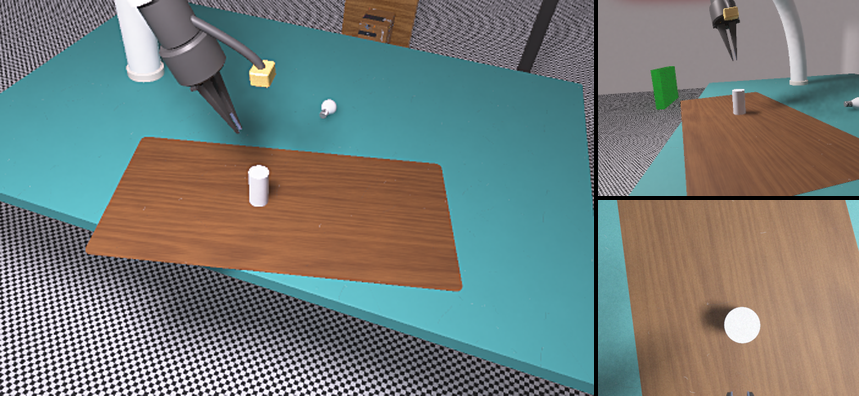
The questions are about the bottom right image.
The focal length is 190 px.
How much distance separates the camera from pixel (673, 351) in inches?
10.5
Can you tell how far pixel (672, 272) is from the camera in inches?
11.0
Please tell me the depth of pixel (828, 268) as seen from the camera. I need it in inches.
10.0
